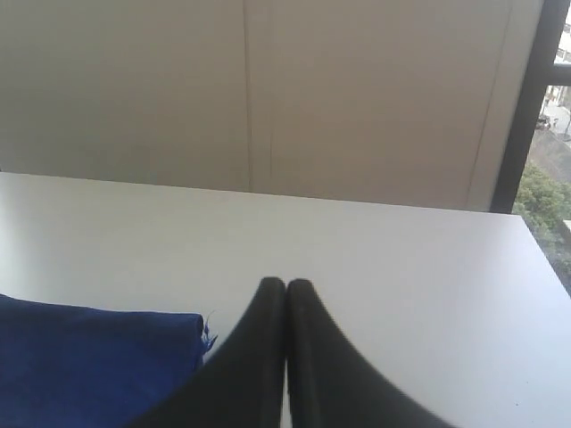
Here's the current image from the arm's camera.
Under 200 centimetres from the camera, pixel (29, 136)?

yep

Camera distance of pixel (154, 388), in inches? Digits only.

17.2

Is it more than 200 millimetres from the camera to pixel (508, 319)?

yep

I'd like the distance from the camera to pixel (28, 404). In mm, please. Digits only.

424

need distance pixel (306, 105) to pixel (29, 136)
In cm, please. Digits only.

66.8

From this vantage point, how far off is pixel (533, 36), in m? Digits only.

0.826

